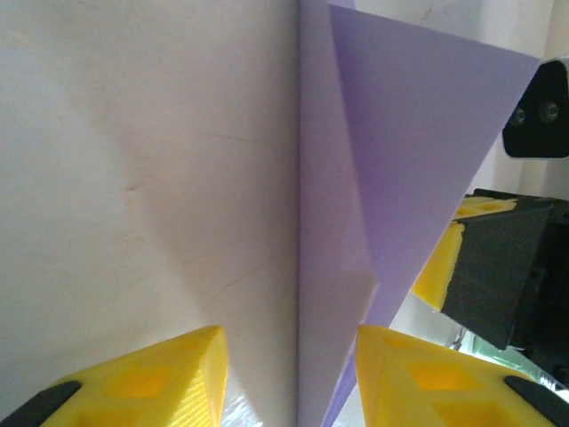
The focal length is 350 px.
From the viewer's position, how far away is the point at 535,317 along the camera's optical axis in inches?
5.49

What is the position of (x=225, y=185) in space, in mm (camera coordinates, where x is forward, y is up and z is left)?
(107, 8, 18)

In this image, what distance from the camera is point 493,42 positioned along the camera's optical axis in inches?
12.81

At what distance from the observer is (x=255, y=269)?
12.4 centimetres

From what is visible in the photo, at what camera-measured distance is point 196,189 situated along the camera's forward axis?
99 millimetres

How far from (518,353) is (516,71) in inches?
5.05

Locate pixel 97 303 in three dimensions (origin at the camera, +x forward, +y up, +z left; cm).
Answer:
(8.3, -2.2, 4.5)

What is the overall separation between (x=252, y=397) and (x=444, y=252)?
0.092m

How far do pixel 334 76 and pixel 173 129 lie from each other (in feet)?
0.183

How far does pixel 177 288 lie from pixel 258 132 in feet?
0.179

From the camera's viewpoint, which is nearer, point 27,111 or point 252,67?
point 27,111

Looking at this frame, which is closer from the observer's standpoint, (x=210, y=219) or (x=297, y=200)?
(x=210, y=219)

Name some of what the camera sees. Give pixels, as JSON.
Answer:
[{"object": "folded paper", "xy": [391, 169]}]

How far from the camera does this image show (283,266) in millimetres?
136

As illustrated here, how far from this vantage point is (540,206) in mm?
131

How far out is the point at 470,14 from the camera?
0.258m

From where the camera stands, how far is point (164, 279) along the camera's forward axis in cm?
9.6

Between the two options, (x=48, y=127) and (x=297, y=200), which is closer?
(x=48, y=127)
